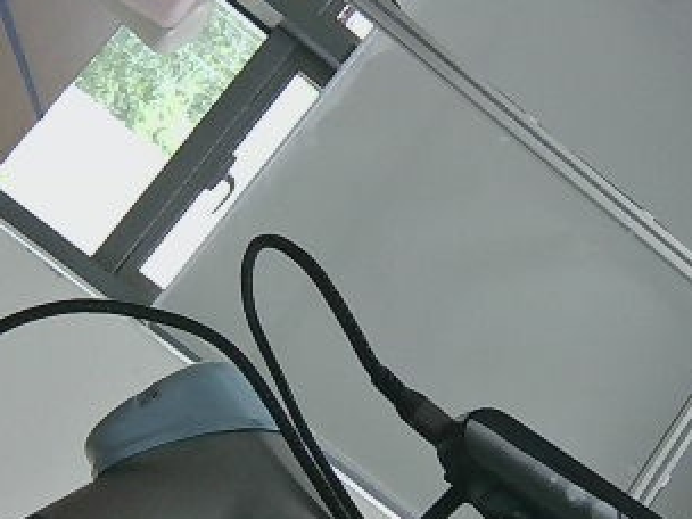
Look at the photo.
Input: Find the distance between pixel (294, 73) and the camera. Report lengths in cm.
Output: 286.0 centimetres
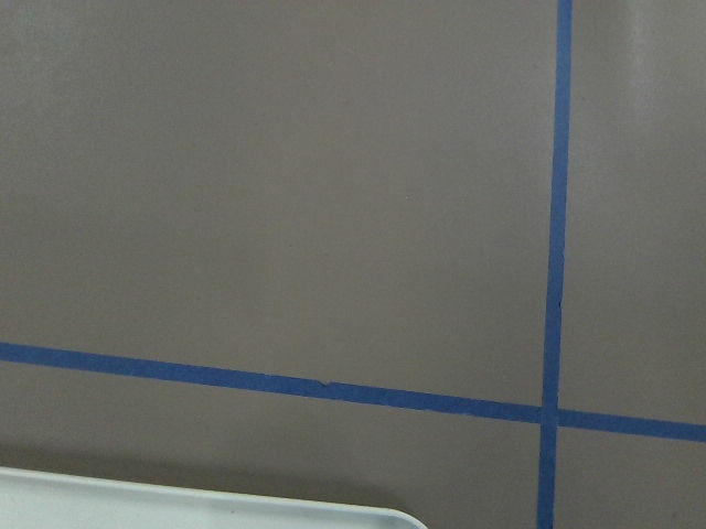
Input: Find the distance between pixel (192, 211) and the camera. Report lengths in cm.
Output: 30.9 centimetres
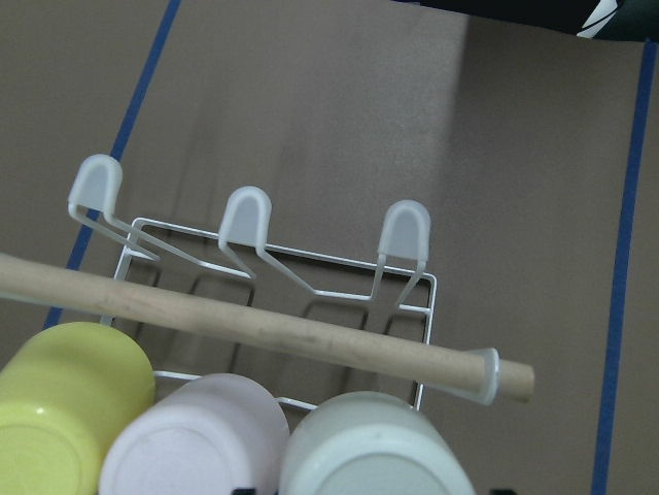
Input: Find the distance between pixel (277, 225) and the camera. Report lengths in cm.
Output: 36.5 centimetres
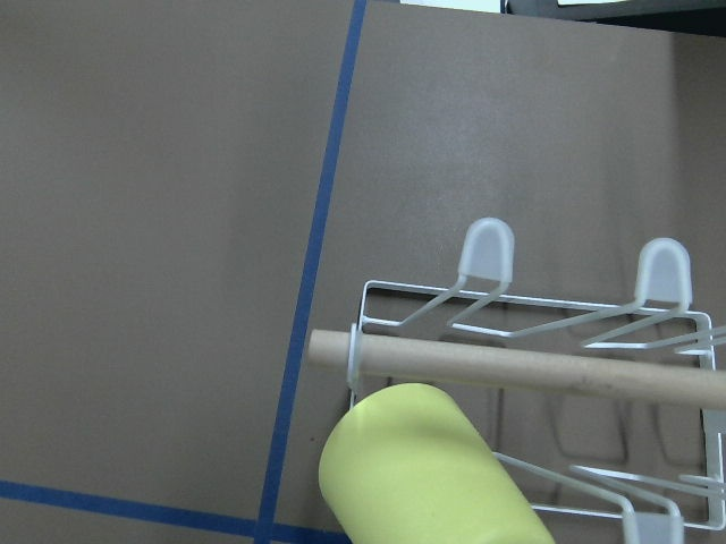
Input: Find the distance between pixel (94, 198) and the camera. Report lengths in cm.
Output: 38.2 centimetres
